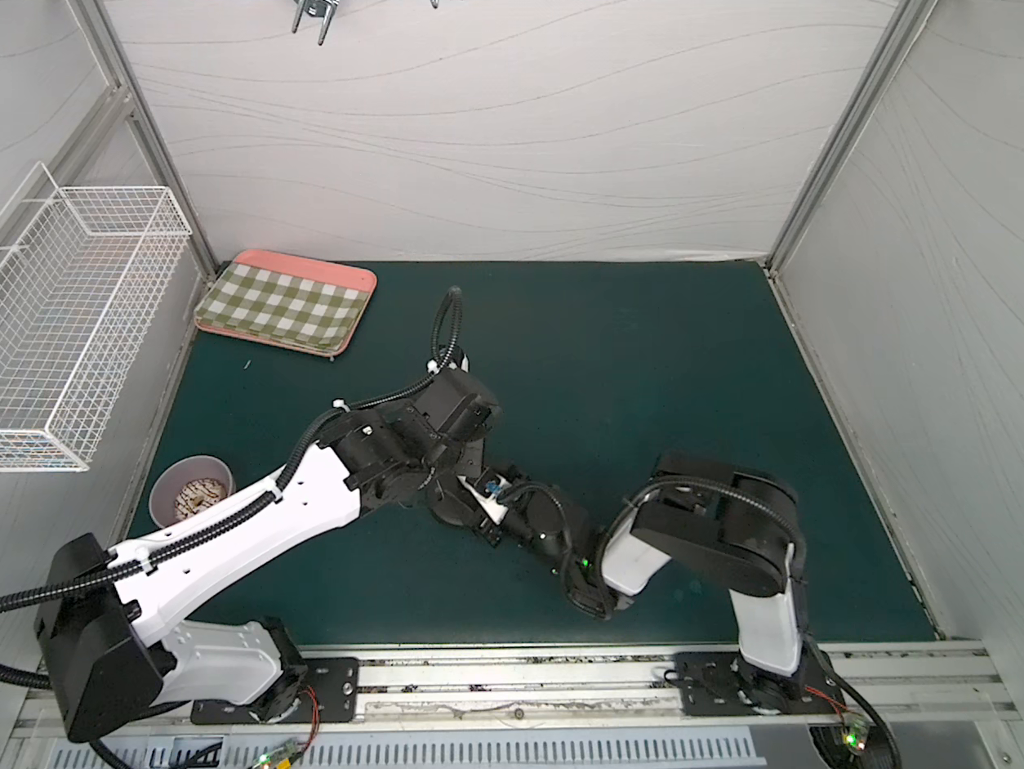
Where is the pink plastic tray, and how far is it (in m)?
(285, 265), 1.232 m
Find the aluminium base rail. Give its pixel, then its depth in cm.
(398, 689), 76.9 cm
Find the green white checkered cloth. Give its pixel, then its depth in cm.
(266, 305), 116.2 cm
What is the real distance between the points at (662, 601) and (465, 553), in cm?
28.3
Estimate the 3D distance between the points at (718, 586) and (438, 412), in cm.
29.2
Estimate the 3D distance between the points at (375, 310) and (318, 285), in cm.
12.3
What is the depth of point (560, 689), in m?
0.769
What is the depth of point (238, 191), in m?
1.125
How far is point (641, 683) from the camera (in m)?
0.775
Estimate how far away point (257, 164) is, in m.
1.089
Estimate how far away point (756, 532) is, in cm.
50.8
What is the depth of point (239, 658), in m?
0.578
